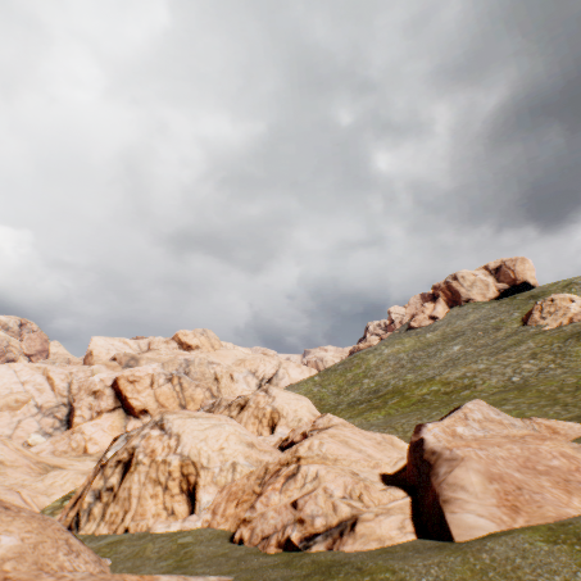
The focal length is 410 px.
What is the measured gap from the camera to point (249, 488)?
57.5ft

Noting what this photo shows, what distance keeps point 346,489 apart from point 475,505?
511 centimetres

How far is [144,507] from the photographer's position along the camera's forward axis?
20137mm

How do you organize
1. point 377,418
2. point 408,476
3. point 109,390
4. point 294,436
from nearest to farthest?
point 408,476 < point 294,436 < point 377,418 < point 109,390

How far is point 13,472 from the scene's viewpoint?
1341 inches

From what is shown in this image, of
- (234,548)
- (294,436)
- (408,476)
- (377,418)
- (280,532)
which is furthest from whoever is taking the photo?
(377,418)

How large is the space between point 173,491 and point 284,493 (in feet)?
27.7

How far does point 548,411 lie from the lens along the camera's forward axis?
27.4m

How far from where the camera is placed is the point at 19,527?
11.6m

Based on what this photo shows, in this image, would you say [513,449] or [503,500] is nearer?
[503,500]

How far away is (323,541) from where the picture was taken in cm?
1090

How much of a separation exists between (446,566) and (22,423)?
86.2m

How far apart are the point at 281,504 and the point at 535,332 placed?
70.5m

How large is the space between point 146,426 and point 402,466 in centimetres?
1524

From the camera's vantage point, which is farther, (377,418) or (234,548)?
(377,418)

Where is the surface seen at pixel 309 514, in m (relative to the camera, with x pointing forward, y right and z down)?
(12.01, 0.57, 6.73)

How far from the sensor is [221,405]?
54.9 m

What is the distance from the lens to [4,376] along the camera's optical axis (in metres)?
76.8

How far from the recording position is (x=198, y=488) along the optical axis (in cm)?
1992

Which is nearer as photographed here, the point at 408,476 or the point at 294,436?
the point at 408,476

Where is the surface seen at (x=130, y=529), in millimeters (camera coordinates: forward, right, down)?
(19375, -7757, 11609)

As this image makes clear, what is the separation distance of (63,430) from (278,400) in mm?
57864

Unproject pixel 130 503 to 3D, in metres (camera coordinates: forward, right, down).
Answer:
(20.58, -8.22, 10.99)
